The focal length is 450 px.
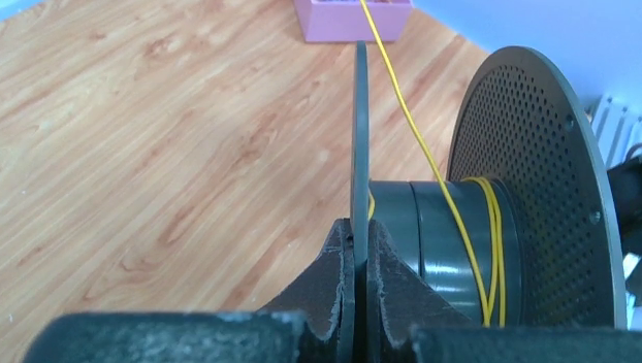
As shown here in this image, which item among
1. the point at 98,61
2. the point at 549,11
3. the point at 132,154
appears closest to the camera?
the point at 132,154

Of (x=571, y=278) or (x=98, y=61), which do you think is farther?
(x=98, y=61)

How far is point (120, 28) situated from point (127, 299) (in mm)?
359

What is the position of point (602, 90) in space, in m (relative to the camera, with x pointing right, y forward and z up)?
(0.482, 0.715, 0.157)

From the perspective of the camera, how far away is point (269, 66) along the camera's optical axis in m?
0.615

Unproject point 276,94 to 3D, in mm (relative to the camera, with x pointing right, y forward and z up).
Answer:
(-57, 592, 114)

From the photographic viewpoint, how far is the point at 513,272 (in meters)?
0.151

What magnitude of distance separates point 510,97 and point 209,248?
1.233 ft

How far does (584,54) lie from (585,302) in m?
0.725

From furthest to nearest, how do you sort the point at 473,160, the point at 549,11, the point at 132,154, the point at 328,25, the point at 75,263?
the point at 549,11
the point at 328,25
the point at 132,154
the point at 75,263
the point at 473,160

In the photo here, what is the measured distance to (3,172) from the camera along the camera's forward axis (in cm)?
48.0

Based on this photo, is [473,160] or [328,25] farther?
[328,25]

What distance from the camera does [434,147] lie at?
59.5 cm

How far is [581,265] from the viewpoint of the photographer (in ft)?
0.386

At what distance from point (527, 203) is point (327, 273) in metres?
0.088

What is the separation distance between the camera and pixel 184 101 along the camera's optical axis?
1.843 ft

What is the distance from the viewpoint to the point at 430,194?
0.577 ft

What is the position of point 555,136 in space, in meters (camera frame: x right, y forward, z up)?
(0.076, 0.137, 0.015)

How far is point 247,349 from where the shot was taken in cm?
3.3

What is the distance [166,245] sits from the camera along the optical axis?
0.470m

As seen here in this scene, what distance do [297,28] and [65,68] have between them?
0.302 meters

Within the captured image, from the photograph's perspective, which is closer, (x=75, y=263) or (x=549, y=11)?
(x=75, y=263)

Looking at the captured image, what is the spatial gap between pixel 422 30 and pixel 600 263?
666mm
